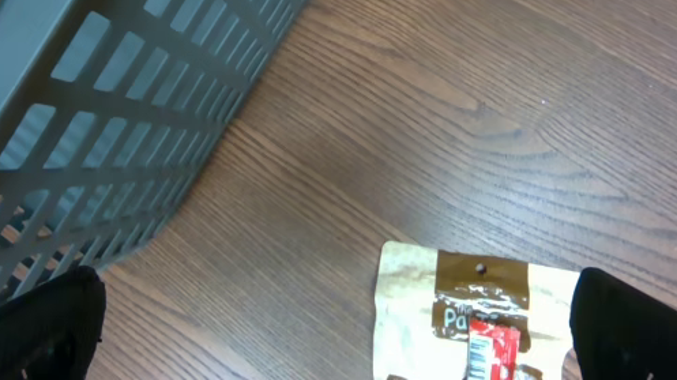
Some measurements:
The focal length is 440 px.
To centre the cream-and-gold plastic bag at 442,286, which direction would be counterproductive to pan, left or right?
Left
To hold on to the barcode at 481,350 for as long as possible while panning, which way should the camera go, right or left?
Right
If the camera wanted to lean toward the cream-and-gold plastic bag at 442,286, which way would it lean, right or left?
Right
